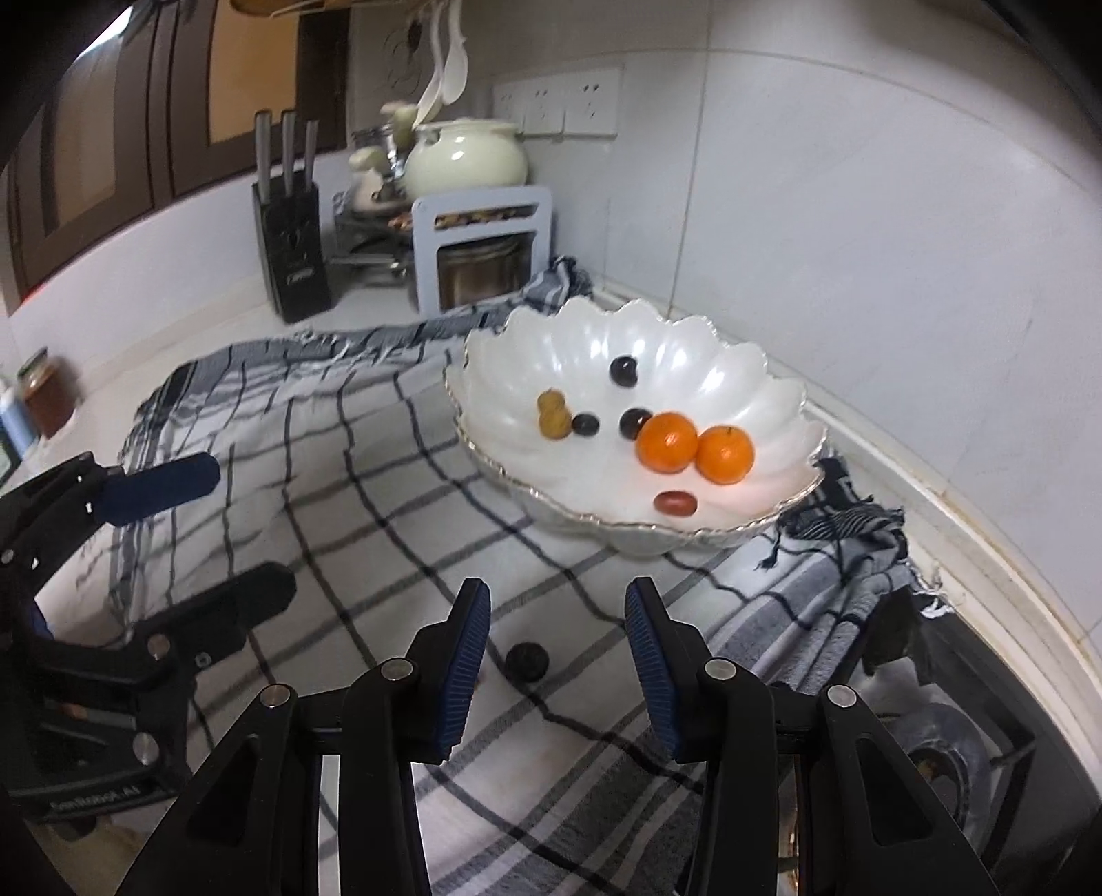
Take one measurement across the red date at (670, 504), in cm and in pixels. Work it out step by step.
Real size ≈ 3.0 cm
Opposite edges: (653, 504), (697, 504)
Size in the image = 697 - 653 = 44 px
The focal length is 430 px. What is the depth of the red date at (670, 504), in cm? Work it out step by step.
Depth = focal length · real size / size in the image = 430 · 3.0 / 44 = 29.3 cm
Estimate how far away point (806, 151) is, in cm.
22.9
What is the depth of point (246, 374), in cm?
39.8
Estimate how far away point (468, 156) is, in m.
0.380
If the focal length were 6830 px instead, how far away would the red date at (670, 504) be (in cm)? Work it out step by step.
Depth = focal length · real size / size in the image = 6830 · 3.0 / 44 = 465.7 cm
